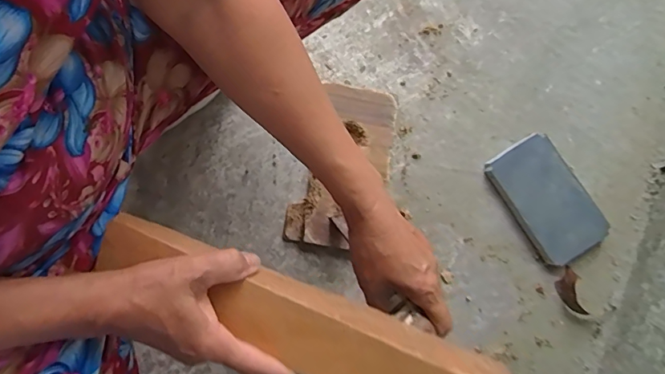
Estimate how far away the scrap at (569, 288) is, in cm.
60.2
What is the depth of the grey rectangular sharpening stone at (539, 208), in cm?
61.9
